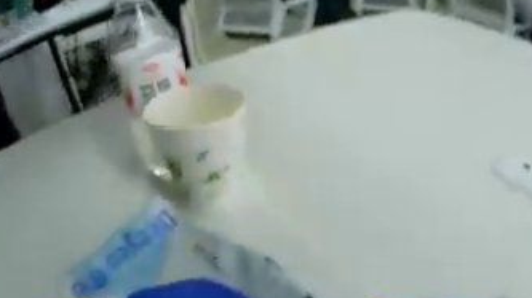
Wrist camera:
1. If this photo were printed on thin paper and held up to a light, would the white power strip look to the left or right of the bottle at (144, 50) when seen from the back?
left
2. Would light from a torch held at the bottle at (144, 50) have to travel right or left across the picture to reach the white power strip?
right
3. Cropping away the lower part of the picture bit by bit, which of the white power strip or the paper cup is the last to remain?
the paper cup
